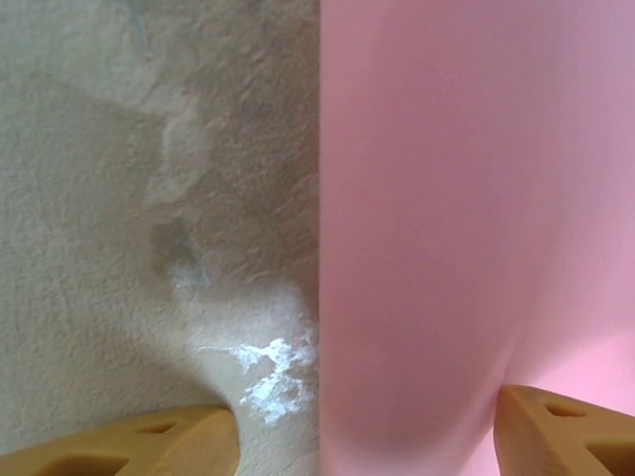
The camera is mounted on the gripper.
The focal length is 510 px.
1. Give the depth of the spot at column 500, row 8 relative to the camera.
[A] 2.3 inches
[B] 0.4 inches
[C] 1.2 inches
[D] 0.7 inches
A
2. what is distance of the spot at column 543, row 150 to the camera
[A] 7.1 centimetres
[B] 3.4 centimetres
A
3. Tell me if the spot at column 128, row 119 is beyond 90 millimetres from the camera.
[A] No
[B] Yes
A
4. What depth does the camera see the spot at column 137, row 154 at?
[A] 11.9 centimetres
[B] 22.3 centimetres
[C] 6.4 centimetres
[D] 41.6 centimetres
C
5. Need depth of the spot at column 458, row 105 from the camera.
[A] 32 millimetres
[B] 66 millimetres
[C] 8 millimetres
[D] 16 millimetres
B
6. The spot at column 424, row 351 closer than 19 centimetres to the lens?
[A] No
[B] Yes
B
